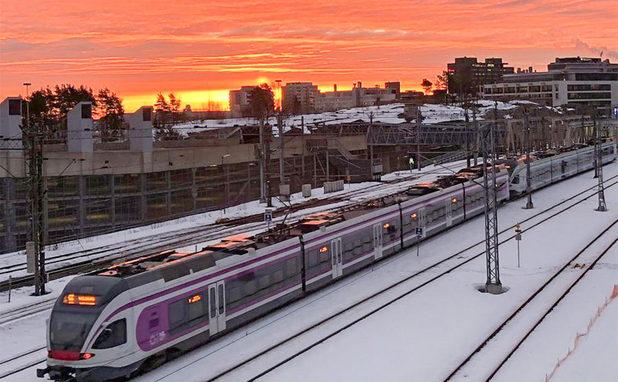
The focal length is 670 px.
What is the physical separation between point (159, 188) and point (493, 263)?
115 ft

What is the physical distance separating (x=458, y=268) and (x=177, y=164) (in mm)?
34553

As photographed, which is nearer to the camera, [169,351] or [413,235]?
[169,351]

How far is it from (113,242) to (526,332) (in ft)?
98.7

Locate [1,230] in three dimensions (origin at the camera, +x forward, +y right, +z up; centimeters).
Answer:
(4953, -2271, -292)

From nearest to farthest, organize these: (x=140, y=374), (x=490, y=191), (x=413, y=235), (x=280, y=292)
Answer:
(x=140, y=374)
(x=280, y=292)
(x=413, y=235)
(x=490, y=191)

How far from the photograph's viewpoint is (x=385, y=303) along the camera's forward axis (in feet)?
93.6

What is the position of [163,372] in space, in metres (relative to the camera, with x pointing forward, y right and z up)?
(21.25, -4.62, -5.75)

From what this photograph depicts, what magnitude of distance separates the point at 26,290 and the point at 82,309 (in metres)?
15.4

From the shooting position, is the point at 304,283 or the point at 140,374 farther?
the point at 304,283

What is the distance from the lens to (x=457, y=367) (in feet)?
69.1

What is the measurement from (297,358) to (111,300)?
648 cm

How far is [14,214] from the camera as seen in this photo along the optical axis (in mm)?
50031

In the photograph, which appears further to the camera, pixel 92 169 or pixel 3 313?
pixel 92 169

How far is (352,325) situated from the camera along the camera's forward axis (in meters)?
25.6

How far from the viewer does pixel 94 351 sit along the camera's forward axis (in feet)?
62.1

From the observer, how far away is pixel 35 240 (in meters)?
32.5

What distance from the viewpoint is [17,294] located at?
31781 mm

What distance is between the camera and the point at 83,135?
56312 mm

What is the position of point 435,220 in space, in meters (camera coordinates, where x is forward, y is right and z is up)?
(42.12, 7.94, -1.84)

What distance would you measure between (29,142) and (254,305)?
16519mm

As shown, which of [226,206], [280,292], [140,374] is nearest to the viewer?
[140,374]

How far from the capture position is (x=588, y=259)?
3669cm
